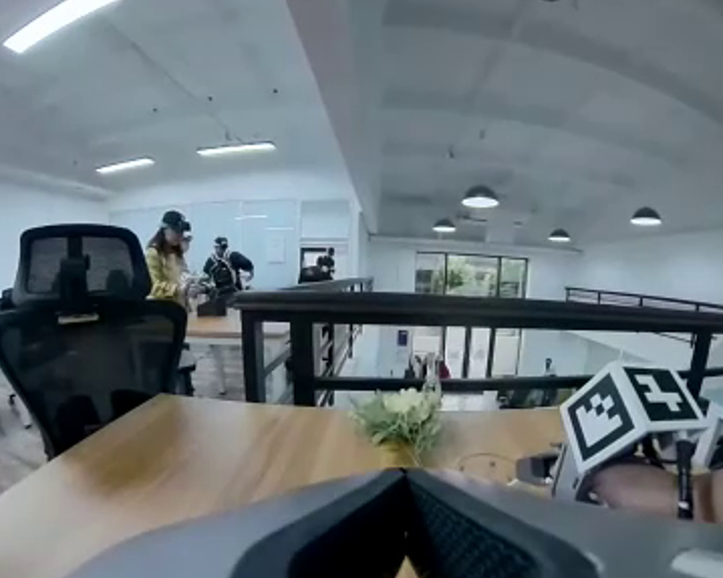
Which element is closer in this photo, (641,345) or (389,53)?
(389,53)

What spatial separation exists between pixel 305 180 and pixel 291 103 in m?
1.43

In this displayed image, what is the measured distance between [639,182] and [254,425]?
26.073 feet

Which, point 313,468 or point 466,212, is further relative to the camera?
point 466,212

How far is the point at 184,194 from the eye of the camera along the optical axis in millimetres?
5827

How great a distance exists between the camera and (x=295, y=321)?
31.59 inches

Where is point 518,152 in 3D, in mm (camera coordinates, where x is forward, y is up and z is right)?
(5182, 2736, 2926)

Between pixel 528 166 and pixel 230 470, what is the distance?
7018 mm

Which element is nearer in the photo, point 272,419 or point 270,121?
point 272,419

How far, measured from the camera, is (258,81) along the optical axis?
4042 mm

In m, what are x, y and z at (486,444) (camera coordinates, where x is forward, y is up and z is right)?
(0.515, -0.306, 0.242)

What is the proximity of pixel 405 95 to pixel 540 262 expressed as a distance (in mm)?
5594

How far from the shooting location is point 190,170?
18.607 ft

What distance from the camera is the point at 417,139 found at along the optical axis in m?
5.43

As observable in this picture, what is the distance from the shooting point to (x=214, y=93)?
4239 mm

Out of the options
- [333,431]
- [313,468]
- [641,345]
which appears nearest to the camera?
[313,468]

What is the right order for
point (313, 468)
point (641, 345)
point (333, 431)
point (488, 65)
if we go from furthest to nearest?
point (641, 345)
point (488, 65)
point (333, 431)
point (313, 468)

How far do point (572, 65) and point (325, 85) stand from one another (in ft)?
10.73

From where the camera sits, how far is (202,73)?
12.168ft

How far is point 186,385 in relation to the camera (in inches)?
44.53

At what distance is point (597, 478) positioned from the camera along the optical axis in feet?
0.54

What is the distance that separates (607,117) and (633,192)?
2.92 m

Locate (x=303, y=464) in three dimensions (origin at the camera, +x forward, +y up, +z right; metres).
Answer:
(0.479, -0.302, -0.110)
